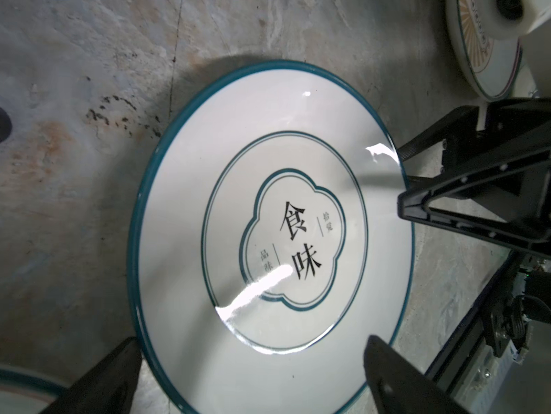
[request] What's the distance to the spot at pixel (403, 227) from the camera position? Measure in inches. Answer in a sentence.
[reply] The spot at pixel (403, 227) appears at a camera distance of 8.0 in.
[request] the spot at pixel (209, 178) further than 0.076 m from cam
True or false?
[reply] True
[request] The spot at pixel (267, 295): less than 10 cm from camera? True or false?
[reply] False
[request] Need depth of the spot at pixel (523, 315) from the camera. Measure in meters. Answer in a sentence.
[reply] The depth of the spot at pixel (523, 315) is 0.337 m.
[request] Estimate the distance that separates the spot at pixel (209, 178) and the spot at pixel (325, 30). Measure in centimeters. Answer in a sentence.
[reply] The direct distance between the spot at pixel (209, 178) and the spot at pixel (325, 30) works out to 14.3 cm.
